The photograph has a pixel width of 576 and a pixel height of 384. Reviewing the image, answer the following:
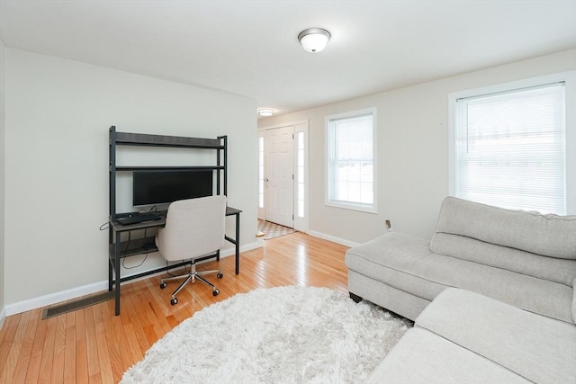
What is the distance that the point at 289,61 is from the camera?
2602 millimetres

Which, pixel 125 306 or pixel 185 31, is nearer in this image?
pixel 185 31

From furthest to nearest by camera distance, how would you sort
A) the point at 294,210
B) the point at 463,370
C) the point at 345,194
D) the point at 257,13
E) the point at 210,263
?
the point at 294,210
the point at 345,194
the point at 210,263
the point at 257,13
the point at 463,370

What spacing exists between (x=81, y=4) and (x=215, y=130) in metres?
1.95

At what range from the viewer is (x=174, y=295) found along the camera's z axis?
254cm

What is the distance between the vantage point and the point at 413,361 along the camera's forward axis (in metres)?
1.12

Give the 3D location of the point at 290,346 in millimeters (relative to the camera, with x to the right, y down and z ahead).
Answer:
(16, 1074, 1843)

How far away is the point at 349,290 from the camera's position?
2.46 meters

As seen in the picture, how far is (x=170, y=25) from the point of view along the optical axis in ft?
6.37

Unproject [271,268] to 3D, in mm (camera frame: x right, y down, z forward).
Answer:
(-209, 960, 3332)

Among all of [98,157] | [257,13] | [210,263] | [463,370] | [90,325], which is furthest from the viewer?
[210,263]

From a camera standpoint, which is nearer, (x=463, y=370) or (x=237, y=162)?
(x=463, y=370)

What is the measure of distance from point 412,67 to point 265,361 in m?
3.02

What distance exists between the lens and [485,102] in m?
2.90

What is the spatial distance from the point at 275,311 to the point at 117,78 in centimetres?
282

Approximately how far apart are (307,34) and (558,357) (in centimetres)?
233

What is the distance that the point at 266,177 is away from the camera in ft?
19.3

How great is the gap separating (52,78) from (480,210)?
3978 mm

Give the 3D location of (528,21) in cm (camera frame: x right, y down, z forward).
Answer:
(174, -124, 192)

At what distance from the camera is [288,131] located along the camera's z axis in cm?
522

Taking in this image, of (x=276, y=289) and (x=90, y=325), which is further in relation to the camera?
(x=276, y=289)

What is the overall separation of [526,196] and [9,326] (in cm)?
481

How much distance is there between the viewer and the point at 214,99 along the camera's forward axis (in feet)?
11.6
